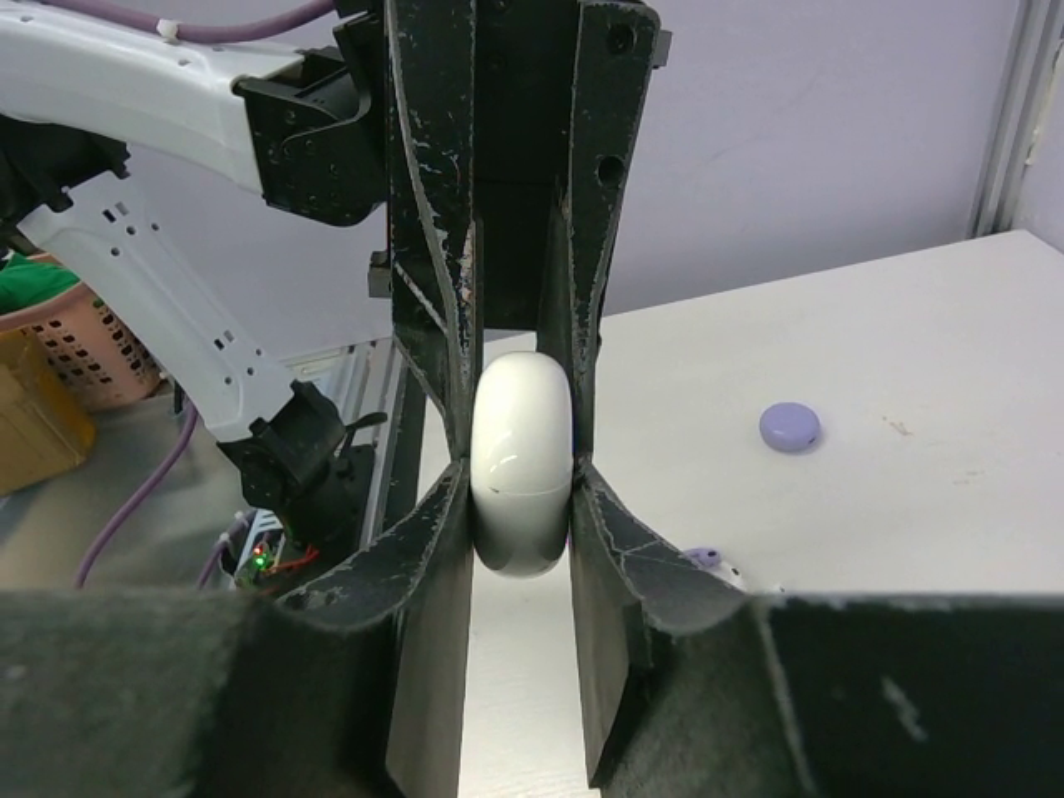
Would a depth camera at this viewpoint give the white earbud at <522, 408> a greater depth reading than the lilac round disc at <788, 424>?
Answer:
No
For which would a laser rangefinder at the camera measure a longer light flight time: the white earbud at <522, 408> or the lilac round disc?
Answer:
The lilac round disc
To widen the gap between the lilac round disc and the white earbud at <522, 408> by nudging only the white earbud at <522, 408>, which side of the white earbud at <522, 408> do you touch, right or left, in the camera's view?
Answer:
Right
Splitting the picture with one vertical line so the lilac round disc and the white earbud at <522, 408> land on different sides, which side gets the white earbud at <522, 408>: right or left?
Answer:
Left
